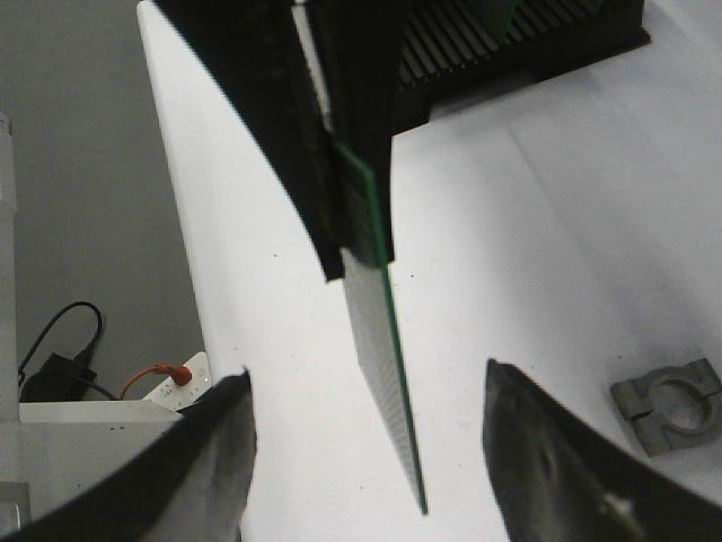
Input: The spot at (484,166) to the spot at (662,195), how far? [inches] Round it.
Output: roughly 4 inches
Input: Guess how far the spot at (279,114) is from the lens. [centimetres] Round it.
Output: 11 centimetres from the camera.
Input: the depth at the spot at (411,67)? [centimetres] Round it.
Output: That's 40 centimetres.
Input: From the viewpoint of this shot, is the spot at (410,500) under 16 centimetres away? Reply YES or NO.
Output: NO
